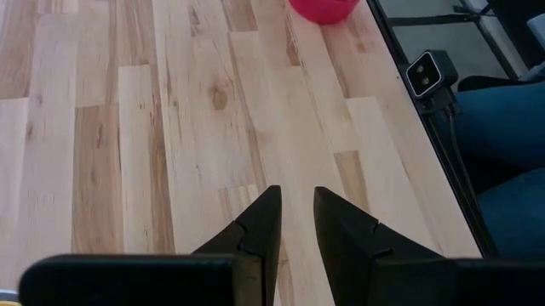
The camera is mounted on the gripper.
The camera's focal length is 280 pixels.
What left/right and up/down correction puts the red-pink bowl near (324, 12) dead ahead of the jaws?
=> Right: 5.9 cm / up: 11.5 cm.
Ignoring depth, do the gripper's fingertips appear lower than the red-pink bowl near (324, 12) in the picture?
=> Yes.
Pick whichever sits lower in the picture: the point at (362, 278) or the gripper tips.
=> The point at (362, 278).
